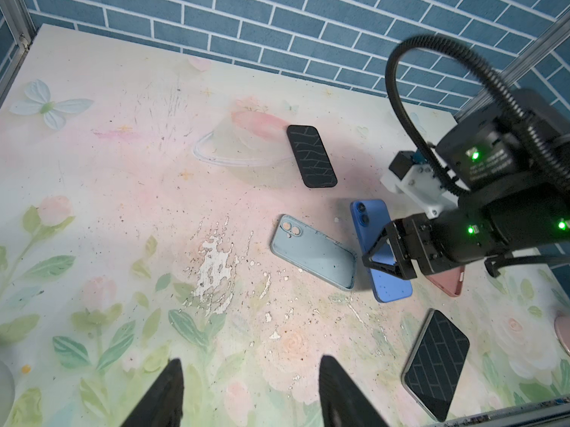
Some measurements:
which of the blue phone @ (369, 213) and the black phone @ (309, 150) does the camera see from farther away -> the black phone
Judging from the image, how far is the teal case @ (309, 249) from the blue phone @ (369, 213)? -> ~109 millimeters
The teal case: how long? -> ~151 millimeters
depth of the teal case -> ~432 millimeters
